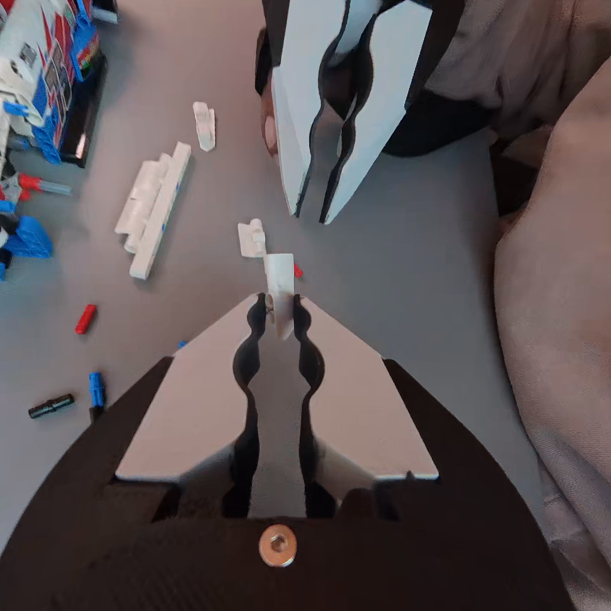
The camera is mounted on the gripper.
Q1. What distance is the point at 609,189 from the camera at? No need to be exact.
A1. ~20 cm.

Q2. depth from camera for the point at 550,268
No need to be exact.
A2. ~21 cm.

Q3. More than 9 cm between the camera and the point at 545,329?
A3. Yes.

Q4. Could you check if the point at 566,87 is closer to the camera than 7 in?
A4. No.

